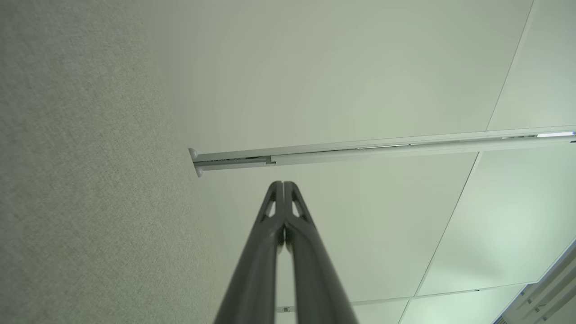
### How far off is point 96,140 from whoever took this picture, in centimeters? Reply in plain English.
Relative to the camera, point 96,140 sits at a depth of 18.0 centimeters.

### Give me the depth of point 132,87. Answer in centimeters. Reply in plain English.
Point 132,87 lies at roughly 23.8 centimeters from the camera.

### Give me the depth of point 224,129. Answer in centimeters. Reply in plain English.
Seen from the camera, point 224,129 lies at a depth of 70.4 centimeters.

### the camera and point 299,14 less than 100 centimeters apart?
Yes

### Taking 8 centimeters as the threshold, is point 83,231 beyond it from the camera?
Yes

